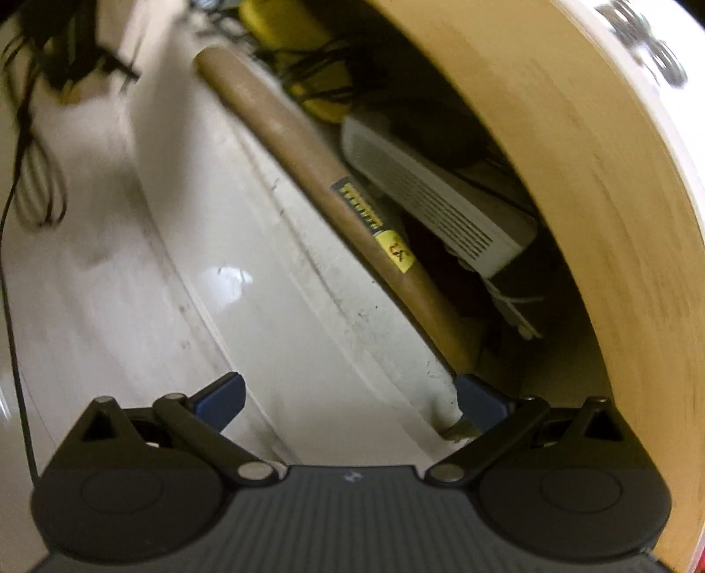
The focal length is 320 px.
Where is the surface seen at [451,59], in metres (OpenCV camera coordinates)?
(0.033, -0.077, 0.082)

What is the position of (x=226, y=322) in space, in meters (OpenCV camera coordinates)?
(-0.094, 0.018, 0.238)

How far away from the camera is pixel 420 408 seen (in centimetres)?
18.8

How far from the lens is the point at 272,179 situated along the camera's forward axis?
0.181 m

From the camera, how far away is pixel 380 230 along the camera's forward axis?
0.184m

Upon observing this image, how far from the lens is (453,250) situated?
0.694ft

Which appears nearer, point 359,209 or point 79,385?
point 359,209

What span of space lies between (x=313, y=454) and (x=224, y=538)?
0.728ft

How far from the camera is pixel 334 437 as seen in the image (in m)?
0.205

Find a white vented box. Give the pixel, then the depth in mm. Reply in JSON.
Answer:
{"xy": [431, 193], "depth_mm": 189}

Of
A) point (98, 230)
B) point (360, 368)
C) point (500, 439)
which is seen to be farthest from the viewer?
point (98, 230)

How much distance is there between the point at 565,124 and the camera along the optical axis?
69 mm

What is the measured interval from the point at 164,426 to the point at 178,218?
0.205m

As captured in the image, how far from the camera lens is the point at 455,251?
209 mm

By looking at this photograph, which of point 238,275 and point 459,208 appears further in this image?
point 238,275

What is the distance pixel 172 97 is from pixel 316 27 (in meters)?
0.120

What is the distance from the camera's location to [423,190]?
192 mm

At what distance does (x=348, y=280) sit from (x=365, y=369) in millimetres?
53

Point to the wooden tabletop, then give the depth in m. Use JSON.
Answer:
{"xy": [616, 220], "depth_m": 0.070}
